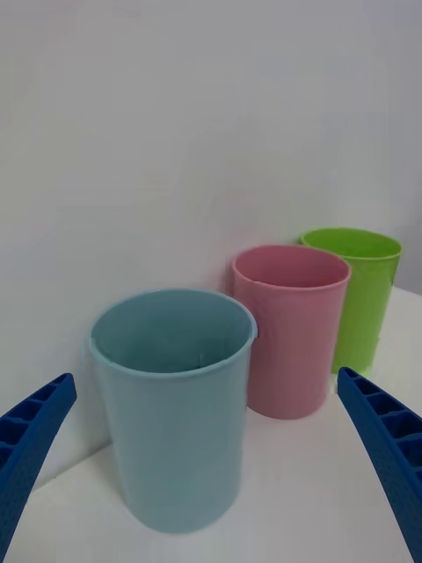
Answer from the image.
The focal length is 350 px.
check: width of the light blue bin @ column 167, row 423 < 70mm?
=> No.
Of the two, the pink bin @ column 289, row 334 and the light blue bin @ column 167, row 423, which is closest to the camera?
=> The light blue bin is in front.
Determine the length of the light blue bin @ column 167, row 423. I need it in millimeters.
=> 266mm end to end.
